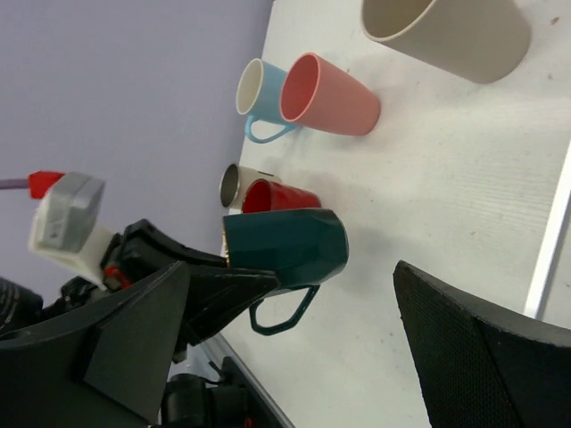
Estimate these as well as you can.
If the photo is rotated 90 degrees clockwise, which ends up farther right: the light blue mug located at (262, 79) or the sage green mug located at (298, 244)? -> the light blue mug
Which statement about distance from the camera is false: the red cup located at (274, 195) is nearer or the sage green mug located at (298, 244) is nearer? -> the red cup is nearer
